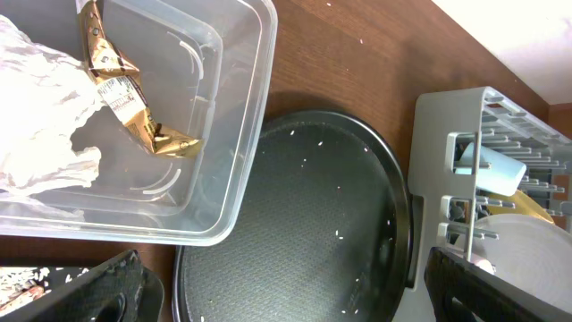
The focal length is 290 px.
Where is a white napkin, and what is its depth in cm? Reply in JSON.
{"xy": [50, 99], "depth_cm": 20.3}
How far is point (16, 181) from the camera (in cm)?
18.9
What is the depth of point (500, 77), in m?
0.681
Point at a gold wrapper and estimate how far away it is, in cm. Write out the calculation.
Location: (113, 72)
Edges: (106, 101), (140, 75)
Apparent span = sqrt((140 - 106)**2 + (101 - 75)**2) = 43 px
Real span ~ 3.3 cm
Depth = focal length * real span / apparent span = 290 * 3.3 / 43 = 22.3 cm
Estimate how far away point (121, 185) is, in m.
0.253
